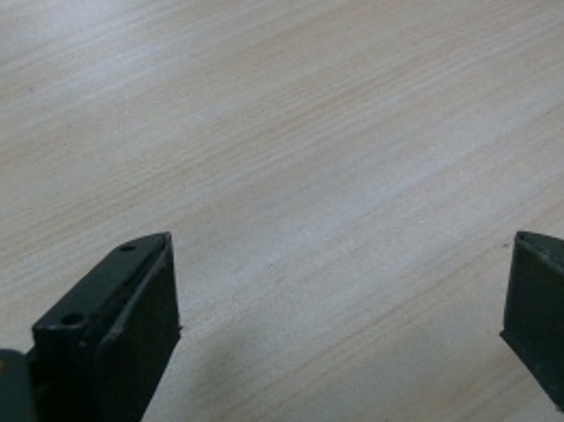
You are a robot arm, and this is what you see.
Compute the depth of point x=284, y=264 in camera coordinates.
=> 5.1 inches
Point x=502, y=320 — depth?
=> 4.6 inches
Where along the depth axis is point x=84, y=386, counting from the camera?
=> 2.6 inches
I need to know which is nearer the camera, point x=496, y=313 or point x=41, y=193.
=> Point x=496, y=313
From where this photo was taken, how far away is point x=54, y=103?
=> 6.3 inches
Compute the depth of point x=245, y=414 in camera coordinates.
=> 4.3 inches
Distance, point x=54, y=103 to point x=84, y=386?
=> 4.9 inches
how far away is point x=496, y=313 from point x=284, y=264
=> 2.3 inches
